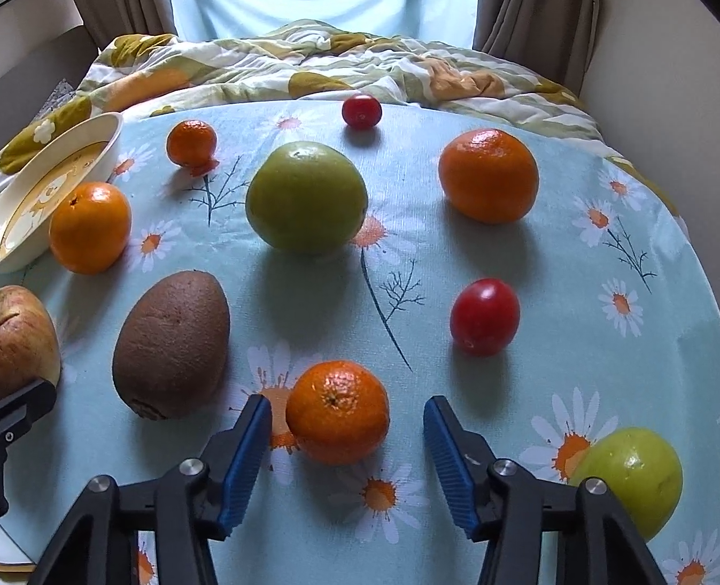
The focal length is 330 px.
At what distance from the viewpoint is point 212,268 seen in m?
0.161

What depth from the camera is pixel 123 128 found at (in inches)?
10.59

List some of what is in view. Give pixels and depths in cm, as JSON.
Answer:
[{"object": "small mandarin", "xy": [338, 410], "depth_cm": 9.6}]

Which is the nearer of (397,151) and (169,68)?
(397,151)

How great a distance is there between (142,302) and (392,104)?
0.539 metres

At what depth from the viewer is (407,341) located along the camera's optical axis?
14.2cm

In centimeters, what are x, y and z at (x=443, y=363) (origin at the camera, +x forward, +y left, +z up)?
(13.6, -3.6, -3.0)

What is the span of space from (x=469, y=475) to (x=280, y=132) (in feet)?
0.822

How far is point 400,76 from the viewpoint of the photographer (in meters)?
0.569

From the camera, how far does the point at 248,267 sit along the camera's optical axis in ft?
0.530

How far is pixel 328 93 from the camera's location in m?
0.462

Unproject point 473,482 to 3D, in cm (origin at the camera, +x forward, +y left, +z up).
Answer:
(6.8, -2.9, -4.6)

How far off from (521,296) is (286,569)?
0.165 meters

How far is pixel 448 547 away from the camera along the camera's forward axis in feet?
0.311

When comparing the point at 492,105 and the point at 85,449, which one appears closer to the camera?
the point at 85,449

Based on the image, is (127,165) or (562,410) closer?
(562,410)

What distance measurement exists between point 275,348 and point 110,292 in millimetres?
114

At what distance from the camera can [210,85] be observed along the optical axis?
58.7cm
